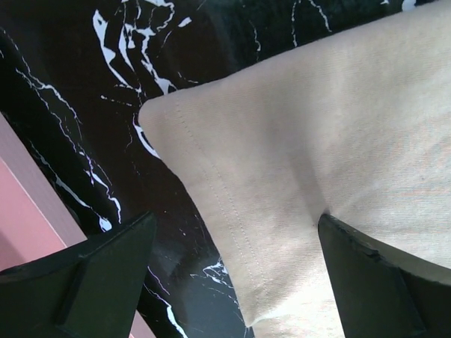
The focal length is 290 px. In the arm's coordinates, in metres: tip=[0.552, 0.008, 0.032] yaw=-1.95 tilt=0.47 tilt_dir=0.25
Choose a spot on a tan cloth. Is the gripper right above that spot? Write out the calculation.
Tan cloth: pixel (354, 125)
Where the gripper would land: (242, 210)
Offset right in the image ≈ 0.048 m
Offset up in the image ≈ 0.052 m
Image right, in the arm's axes = (cos(yaw), sin(yaw)) = (cos(-1.95), sin(-1.95)) = (-0.370, -0.929)
Image up, in the arm's axes = (-sin(yaw), cos(yaw)) = (0.929, -0.370)
Move = offset right × image right + offset up × image up = 0.048 × (-0.370, -0.929) + 0.052 × (0.929, -0.370) = (0.031, -0.064) m
Target = tip + move = (0.552, 0.008) + (0.031, -0.064) = (0.583, -0.056) m
Distance to move = √(0.031² + (-0.064)²) = 0.071 m
Lined up (within 0.02 m)? 0.071 ≥ 0.02, so no
